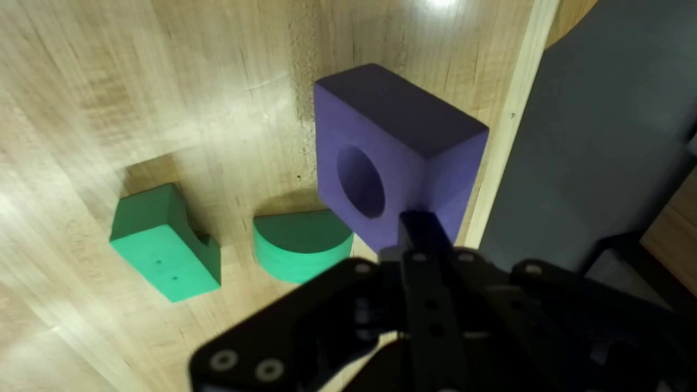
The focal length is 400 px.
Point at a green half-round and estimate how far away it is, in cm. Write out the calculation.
Pixel: (303, 240)
Edge pixels: (255, 252), (352, 243)
Span in the image = sqrt((352 - 255)^2 + (252 - 243)^2) = 97 px
Real span: about 7.3 cm
Depth = focal length * real span / span in the image = 400 * 7.3 / 97 = 30.1 cm
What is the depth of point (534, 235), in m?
2.263
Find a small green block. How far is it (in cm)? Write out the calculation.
Pixel: (175, 257)
Edge pixels: (129, 196), (200, 293)
Span in the image = sqrt((200 - 129)^2 + (293 - 196)^2) = 120 px
Real span: about 8.2 cm
Depth = focal length * real span / span in the image = 400 * 8.2 / 120 = 27.3 cm
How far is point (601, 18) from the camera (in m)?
1.428
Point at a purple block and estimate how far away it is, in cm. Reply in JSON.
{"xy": [400, 143], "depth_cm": 15.5}
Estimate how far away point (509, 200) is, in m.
1.972
